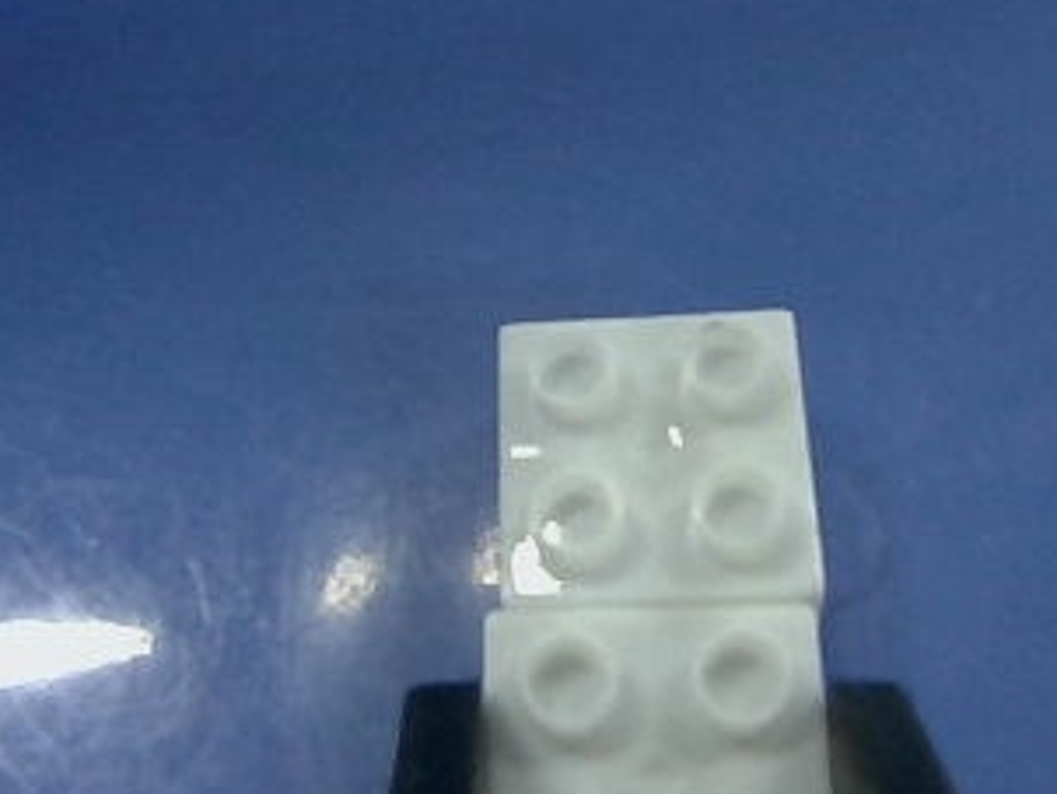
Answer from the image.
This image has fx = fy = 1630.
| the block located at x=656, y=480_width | 3.1 cm |
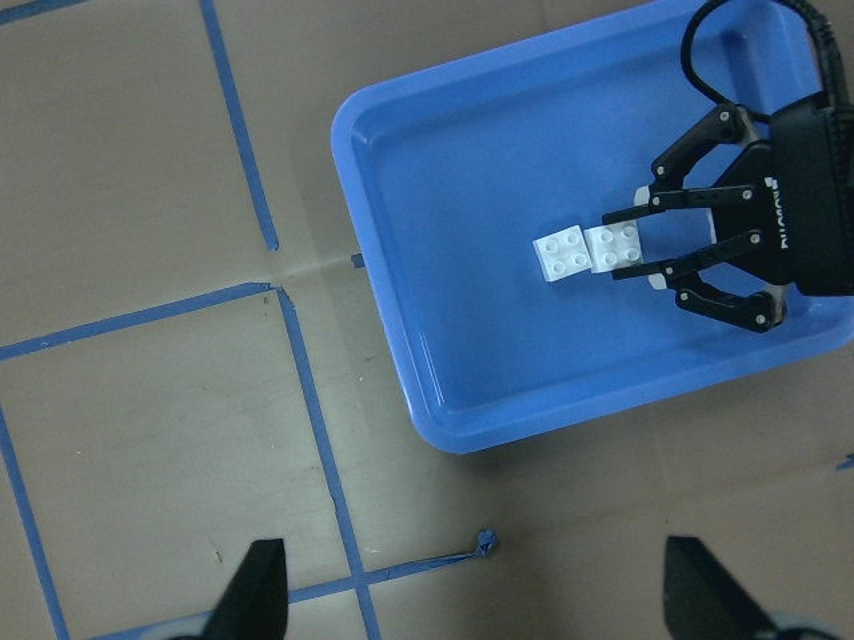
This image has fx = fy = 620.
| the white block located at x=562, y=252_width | 3.4 cm |
